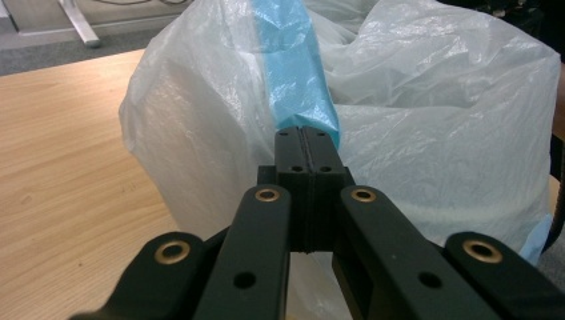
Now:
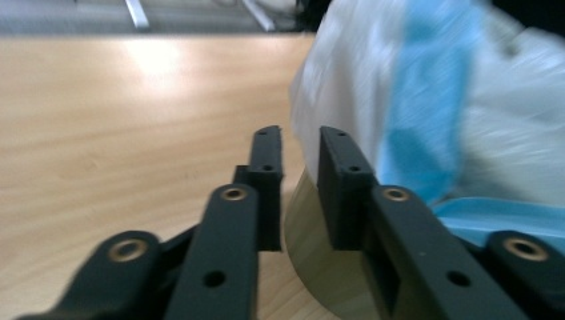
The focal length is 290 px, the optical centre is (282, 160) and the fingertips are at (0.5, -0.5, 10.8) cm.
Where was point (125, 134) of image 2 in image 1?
[58, 162]
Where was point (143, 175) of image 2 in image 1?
[80, 198]
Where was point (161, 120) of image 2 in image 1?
[95, 142]
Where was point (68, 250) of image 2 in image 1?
[15, 278]
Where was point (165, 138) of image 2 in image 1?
[100, 158]
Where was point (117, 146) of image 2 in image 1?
[53, 175]
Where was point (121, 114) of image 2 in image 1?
[54, 143]
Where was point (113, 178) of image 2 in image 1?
[51, 206]
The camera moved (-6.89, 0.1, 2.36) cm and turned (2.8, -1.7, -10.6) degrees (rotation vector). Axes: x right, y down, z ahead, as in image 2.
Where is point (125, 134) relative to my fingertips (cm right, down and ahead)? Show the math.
Match in image 1: (58, 162)
Lens distortion: small
Corrected for the turn = (58, 162) rotated by (-2.8, 1.7, 10.6) degrees = (74, 136)
Parallax in x = 74 − 125 = -51 px
Pixels from centre = 74 − 282 = -208 px
Depth = (focal length × move right − pixels from centre × move ahead) ÷ parallax = (290 × (-6.89) − (-208) × 2.36) ÷ (-51) = (-1998.1 − (-490.88)) ÷ (-51) = -1507.22 ÷ (-51) = 29.6 cm
Right of the camera = (x − centre x) × depth ÷ focal length = (125 − 282) × 29.6 ÷ 290 = -16.0 cm
Down from the camera = (y − centre y) × depth ÷ focal length = (134 − 160) × 29.6 ÷ 290 = -2.7 cm
Offset = (right, down, depth) − fingertips = (-16.0, -2.7, 29.6) − (0.5, -0.5, 10.8) = (-16.5, -2.2, 18.8) cm
Would the fingertips close on that exact spot? no
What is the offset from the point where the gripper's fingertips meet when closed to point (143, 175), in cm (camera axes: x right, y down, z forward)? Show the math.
Match in image 1: (80, 198)
Lens distortion: small
Corrected for the turn = (80, 198) rotated by (-2.8, 1.7, 10.6) degrees = (87, 175)
Parallax in x = 87 − 143 = -56 px
Pixels from centre = 87 − 282 = -195 px
Depth = (focal length × move right − pixels from centre × move ahead) ÷ parallax = (290 × (-6.89) − (-195) × 2.36) ÷ (-56) = (-1998.1 − (-460.2)) ÷ (-56) = -1537.9 ÷ (-56) = 27.5 cm
Right of the camera = (x − centre x) × depth ÷ focal length = (143 − 282) × 27.5 ÷ 290 = -13.2 cm
Down from the camera = (y − centre y) × depth ÷ focal length = (175 − 160) × 27.5 ÷ 290 = 1.4 cm
Offset = (right, down, depth) − fingertips = (-13.2, 1.4, 27.5) − (0.5, -0.5, 10.8) = (-13.7, 1.9, 16.7) cm
Would the fingertips close on that exact spot? no
